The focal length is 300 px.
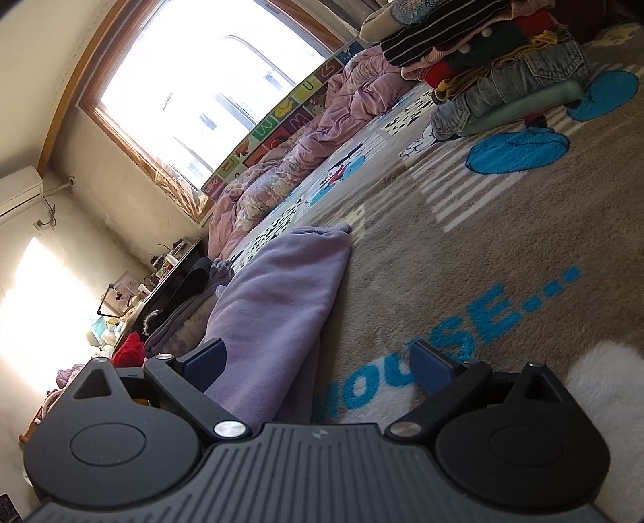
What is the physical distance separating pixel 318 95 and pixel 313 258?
5.217ft

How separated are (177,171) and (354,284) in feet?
6.914

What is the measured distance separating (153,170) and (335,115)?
140.1 cm

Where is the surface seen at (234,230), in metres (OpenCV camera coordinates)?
(-0.467, -0.225, 1.617)

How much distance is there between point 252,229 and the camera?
1543 millimetres

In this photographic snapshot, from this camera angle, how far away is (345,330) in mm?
232

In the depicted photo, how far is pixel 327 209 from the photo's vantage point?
0.545 m

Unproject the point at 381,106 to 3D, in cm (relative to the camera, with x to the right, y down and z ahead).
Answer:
(27.8, -72.6, 115.7)

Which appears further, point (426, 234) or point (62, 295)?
point (62, 295)

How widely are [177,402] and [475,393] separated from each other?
0.265ft

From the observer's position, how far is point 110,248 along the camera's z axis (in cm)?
214.0

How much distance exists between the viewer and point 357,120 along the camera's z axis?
4.225 ft

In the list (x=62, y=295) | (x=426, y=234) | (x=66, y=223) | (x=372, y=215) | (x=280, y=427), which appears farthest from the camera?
(x=66, y=223)

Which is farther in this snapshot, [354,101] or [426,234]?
[354,101]

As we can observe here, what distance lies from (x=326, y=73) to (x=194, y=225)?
1.408 meters

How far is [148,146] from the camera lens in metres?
1.838

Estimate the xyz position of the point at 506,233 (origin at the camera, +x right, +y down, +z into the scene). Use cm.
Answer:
(11.8, -2.4, 16.1)

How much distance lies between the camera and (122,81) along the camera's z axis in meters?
1.569

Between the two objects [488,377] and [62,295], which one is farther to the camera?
[62,295]

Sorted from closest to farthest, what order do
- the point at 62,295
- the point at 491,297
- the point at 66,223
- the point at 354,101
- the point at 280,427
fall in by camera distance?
the point at 280,427 < the point at 491,297 < the point at 354,101 < the point at 62,295 < the point at 66,223

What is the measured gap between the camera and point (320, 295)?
262mm

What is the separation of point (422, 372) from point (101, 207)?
281.2cm

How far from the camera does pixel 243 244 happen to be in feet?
4.392
